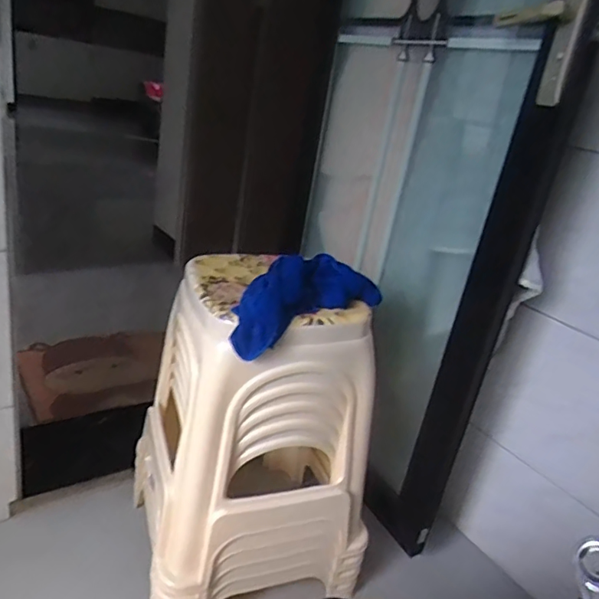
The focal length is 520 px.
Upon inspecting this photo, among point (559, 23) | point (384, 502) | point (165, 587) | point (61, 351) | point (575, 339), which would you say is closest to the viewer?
point (559, 23)

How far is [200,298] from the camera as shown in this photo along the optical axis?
785mm

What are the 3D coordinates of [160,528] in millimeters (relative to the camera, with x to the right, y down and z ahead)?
(-224, 369, 841)

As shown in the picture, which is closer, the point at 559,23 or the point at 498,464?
the point at 559,23

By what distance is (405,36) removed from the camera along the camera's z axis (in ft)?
3.47

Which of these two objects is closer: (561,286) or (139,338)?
(561,286)

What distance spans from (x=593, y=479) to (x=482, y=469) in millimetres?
236

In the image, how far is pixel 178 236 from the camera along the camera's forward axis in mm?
2624

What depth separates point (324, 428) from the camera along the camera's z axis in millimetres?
842

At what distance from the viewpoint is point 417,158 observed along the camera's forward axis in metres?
1.02

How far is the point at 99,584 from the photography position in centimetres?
96.5

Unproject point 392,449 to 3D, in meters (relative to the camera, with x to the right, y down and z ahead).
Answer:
(0.196, 0.315, 1.095)

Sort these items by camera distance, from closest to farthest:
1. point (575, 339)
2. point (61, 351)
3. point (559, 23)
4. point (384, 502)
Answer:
1. point (559, 23)
2. point (575, 339)
3. point (384, 502)
4. point (61, 351)

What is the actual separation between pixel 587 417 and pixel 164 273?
1.68 meters

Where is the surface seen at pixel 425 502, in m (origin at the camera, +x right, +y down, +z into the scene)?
(0.258, 0.415, 1.067)

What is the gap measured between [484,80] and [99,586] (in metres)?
1.14

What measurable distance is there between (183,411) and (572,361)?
71.8 cm

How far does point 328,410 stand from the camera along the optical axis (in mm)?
825

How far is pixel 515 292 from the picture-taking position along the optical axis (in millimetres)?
893

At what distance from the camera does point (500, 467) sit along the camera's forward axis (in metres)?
1.11

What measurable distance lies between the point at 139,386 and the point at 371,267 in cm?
73.2

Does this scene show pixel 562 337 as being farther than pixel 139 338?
No

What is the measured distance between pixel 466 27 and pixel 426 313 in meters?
0.53
